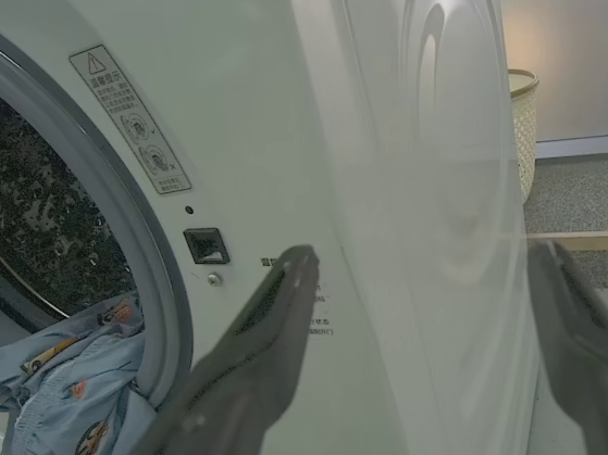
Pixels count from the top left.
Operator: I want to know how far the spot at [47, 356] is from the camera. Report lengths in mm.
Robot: 497 mm.
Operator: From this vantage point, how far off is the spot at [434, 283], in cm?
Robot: 37.1 cm.
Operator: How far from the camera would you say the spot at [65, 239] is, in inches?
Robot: 24.2 in.
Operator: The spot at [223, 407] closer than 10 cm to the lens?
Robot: Yes.
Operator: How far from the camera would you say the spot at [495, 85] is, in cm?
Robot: 53.6 cm.
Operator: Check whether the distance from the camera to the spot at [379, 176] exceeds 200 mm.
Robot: Yes.
